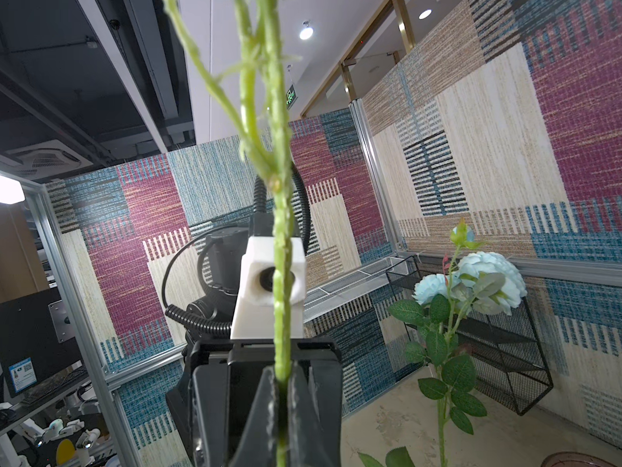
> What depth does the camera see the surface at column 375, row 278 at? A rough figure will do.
91 cm.
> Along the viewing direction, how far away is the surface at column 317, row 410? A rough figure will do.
15 cm.
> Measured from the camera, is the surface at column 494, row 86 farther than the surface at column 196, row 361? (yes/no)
Yes.
